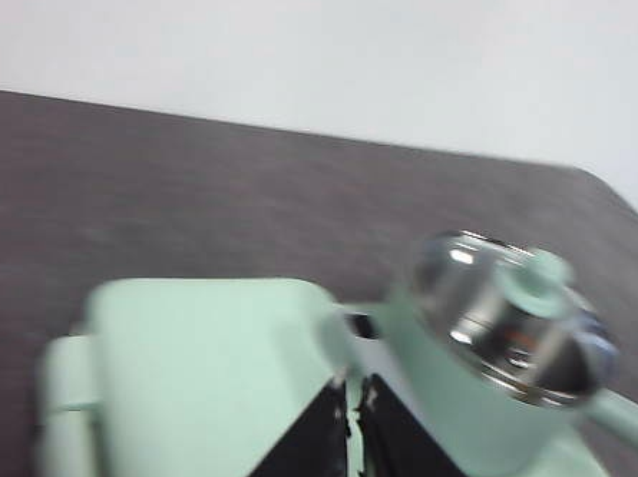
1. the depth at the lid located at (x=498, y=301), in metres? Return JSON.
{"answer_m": 0.421}
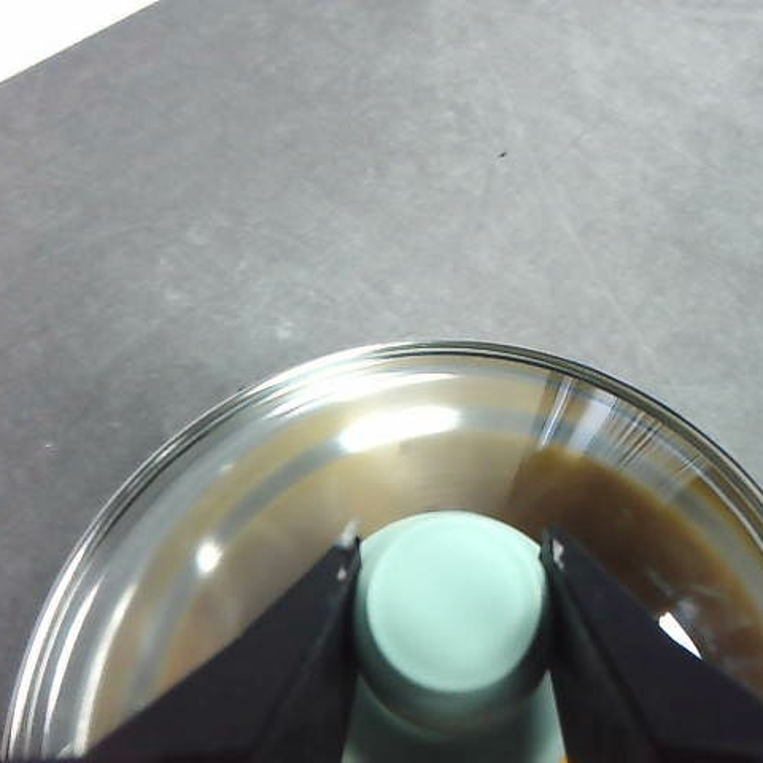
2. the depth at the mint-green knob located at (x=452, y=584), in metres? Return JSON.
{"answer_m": 0.105}
